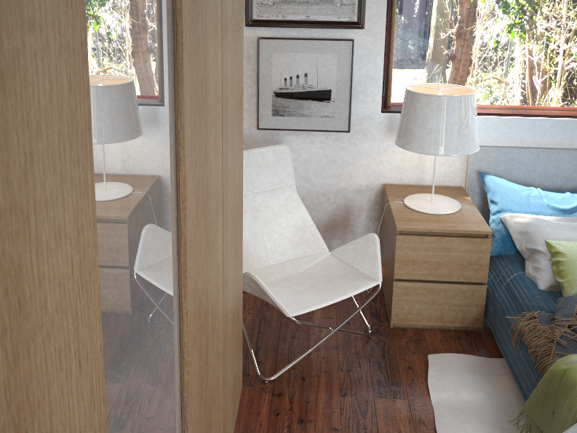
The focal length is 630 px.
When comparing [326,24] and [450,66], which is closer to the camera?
[326,24]

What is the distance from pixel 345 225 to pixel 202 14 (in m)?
2.52

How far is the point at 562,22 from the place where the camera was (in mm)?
3293

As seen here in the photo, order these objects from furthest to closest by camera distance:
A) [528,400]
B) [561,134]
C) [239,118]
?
[561,134]
[528,400]
[239,118]

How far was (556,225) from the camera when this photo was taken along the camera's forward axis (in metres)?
3.02

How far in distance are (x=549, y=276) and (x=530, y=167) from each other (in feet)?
2.46

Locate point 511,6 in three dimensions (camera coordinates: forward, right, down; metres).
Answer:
(3.27, 1.19, -1.11)

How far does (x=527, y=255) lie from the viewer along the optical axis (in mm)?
3063

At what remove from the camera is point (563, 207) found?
319 centimetres

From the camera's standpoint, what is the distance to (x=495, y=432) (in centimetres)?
247

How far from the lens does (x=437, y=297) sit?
10.0ft

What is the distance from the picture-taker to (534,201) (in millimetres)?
3208

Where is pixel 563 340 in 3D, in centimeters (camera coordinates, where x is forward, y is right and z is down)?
(249, 103, 45)

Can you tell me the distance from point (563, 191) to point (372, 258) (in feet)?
3.86

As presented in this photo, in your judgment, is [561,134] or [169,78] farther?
[561,134]

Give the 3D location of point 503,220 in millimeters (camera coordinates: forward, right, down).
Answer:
(3174, 1051, 12)

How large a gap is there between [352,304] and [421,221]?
61 cm

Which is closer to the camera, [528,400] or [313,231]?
[528,400]

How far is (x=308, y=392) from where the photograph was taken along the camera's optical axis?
269 centimetres

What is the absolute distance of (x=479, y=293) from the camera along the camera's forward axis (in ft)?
9.97

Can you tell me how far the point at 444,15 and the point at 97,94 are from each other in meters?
2.98

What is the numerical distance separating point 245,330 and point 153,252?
6.08 ft

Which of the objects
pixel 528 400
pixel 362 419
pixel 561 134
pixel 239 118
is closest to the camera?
pixel 239 118
